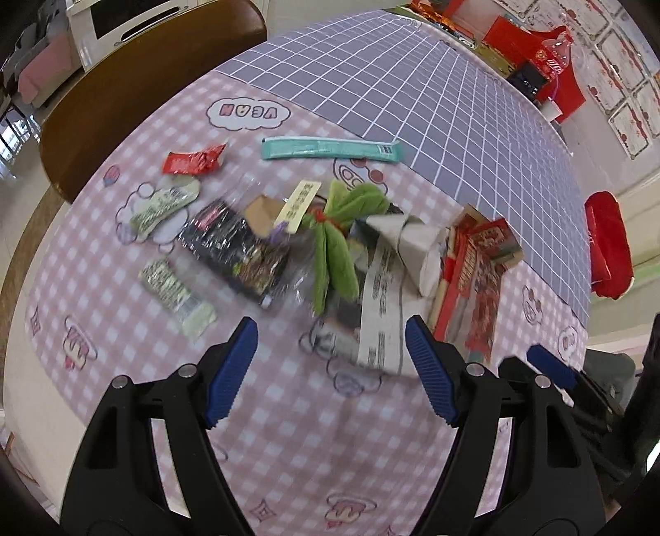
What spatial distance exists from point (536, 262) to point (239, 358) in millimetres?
405

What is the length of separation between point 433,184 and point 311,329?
0.214 meters

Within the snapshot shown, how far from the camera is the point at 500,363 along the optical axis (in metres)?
0.130

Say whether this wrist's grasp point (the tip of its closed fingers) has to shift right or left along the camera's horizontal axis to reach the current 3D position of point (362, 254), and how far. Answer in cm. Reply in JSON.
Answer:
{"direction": "right", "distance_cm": 2.3}

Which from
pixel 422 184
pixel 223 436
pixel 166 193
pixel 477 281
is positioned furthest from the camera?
pixel 422 184

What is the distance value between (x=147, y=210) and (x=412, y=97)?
1.270 ft

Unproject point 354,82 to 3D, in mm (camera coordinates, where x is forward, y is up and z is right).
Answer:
(307, 247, 33)

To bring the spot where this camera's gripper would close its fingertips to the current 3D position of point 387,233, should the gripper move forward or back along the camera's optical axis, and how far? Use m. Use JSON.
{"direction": "forward", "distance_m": 0.041}

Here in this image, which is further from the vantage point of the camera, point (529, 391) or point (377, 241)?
point (377, 241)

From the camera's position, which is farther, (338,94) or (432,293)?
(338,94)

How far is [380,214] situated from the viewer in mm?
192

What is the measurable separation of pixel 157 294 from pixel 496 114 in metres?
0.652

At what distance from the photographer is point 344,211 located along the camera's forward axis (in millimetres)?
182

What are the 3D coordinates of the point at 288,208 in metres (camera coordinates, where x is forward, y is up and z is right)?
(0.185, 0.034, -0.032)

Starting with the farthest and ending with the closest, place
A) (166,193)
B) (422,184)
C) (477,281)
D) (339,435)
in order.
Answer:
(422,184)
(477,281)
(166,193)
(339,435)

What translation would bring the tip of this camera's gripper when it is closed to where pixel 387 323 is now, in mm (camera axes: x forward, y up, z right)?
(50, -17, 42)

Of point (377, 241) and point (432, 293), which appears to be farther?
point (432, 293)

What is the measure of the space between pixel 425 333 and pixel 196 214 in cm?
19.8

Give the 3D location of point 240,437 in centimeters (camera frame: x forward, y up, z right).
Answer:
(15.4, -14.7, -7.3)

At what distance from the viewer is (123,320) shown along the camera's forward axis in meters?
0.156

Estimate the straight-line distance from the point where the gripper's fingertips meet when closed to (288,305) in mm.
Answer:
76

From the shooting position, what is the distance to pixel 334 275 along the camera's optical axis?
0.523 ft

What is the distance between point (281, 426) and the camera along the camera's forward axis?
0.544 ft

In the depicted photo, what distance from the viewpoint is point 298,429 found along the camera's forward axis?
16.8cm

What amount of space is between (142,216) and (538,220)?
21.59 inches

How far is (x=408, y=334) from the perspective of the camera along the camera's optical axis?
0.374ft

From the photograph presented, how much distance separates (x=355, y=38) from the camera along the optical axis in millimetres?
364
